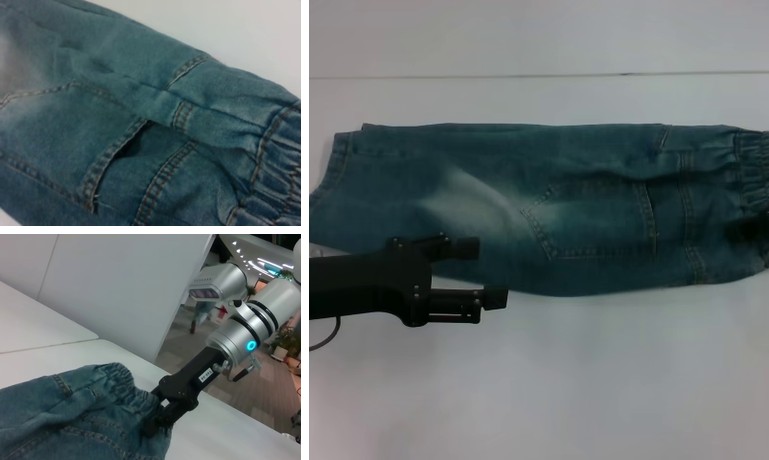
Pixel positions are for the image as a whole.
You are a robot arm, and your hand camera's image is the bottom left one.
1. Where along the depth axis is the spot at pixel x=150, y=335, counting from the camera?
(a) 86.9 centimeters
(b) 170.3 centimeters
(a) 86.9 centimeters
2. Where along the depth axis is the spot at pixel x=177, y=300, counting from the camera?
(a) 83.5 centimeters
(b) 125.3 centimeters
(a) 83.5 centimeters
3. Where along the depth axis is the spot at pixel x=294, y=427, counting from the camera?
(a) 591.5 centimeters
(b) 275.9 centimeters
(b) 275.9 centimeters
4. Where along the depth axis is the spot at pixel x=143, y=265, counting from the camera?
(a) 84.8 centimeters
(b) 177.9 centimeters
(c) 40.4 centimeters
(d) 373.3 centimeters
(a) 84.8 centimeters
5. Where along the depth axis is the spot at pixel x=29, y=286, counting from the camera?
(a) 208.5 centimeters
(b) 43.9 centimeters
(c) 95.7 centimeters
(c) 95.7 centimeters
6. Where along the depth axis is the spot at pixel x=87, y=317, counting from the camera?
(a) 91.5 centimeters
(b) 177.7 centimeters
(a) 91.5 centimeters
